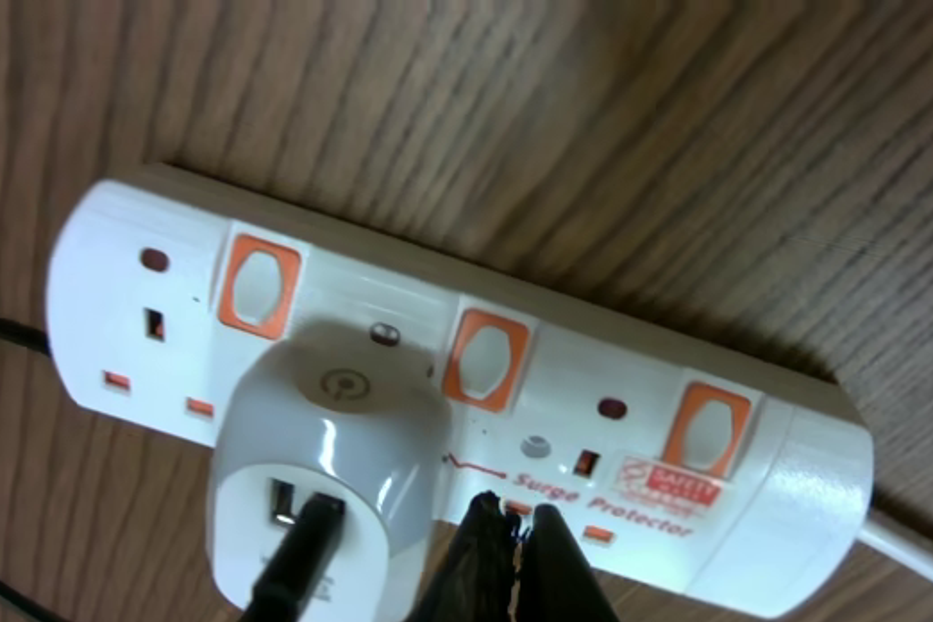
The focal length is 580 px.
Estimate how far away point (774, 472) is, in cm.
13.6
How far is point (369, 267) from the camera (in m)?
0.129
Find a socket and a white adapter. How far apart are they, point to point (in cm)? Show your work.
Socket: at (578, 386), depth ≈ 13.3 cm
White adapter: at (329, 474), depth ≈ 10.5 cm
Difference across the image ≈ 4.9 cm
Depth difference = 13.3 − 10.5 = 2.8 cm
Total distance = √(difference across the image² + depth difference²) = √(4.9² + 2.8²) = 5.6 cm
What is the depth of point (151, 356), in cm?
14.0
